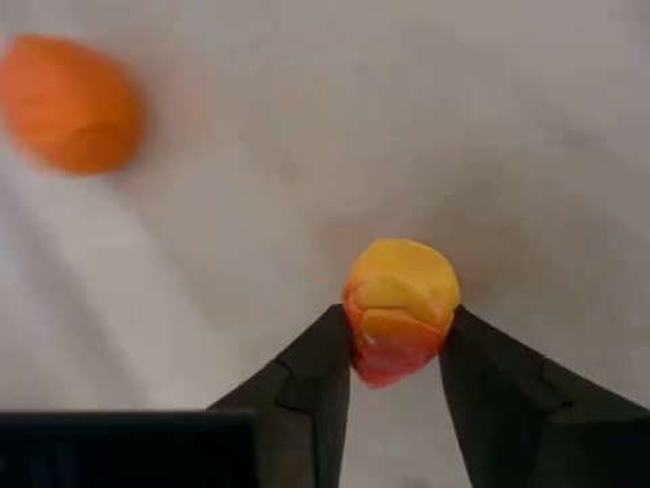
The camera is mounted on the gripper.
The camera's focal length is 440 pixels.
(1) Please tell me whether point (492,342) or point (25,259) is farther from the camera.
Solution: The more distant is point (25,259).
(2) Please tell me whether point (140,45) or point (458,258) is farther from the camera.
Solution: The more distant is point (140,45).
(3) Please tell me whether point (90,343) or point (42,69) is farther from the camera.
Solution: The more distant is point (90,343).
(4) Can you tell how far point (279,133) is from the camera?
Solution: Maybe 130 millimeters.
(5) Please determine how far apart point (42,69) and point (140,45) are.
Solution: It comes to 32 millimeters.
